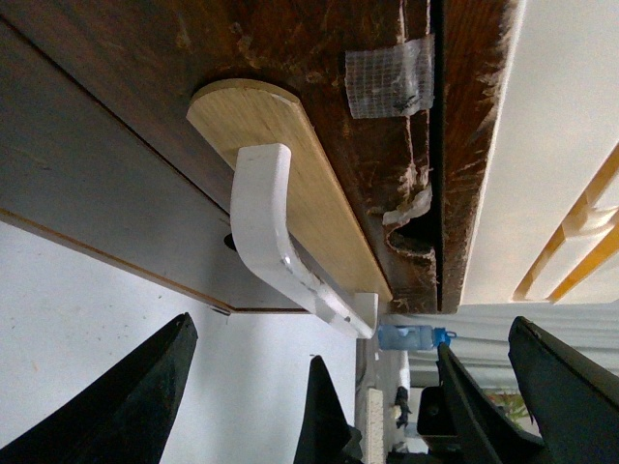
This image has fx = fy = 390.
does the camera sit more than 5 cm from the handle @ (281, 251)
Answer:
Yes.
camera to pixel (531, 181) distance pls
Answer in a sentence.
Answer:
The depth at pixel (531, 181) is 12.3 cm.
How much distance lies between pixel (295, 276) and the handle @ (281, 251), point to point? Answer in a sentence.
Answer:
The straight-line distance between pixel (295, 276) and the handle @ (281, 251) is 1.2 cm.
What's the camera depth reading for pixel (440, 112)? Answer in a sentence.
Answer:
Pixel (440, 112) appears at a camera distance of 9.3 cm.
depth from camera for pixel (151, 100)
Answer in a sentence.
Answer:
The distance between the lens and pixel (151, 100) is 9.2 cm.
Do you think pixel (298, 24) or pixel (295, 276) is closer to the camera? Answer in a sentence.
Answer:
Checking pixel (298, 24) against pixel (295, 276), the one with less depth is pixel (298, 24).
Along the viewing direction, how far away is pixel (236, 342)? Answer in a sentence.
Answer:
The depth at pixel (236, 342) is 39.3 cm.
